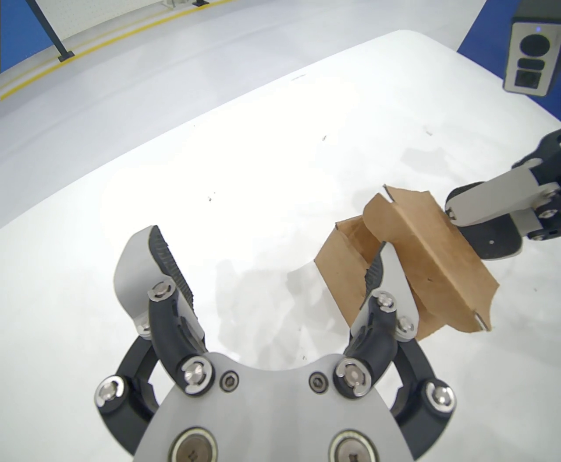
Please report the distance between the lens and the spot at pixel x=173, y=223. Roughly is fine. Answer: Approx. 23 centimeters
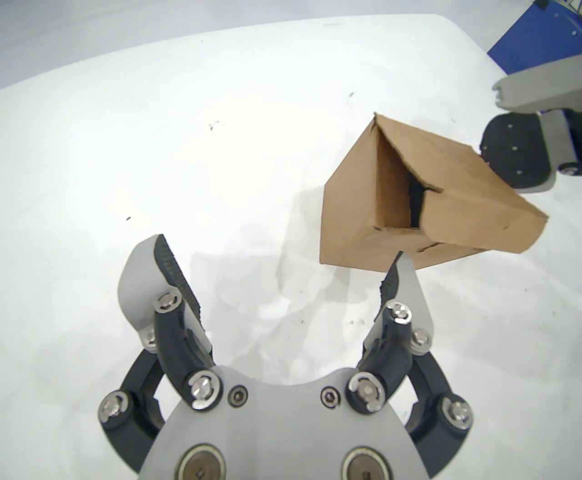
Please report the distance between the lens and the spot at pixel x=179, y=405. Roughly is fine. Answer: Approx. 6 centimeters
